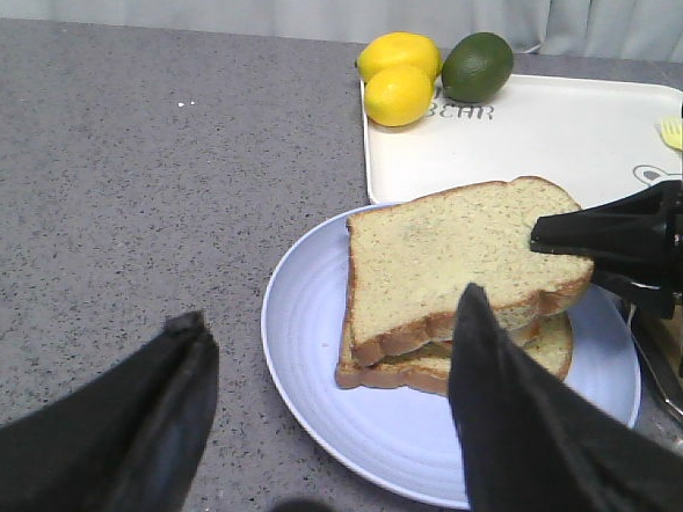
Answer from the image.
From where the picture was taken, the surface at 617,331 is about 354 mm away.
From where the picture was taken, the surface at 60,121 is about 524 mm away.
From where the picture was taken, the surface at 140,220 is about 434 mm away.
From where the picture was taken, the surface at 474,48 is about 569 mm away.
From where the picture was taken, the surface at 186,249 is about 415 mm away.
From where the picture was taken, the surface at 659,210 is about 288 mm away.
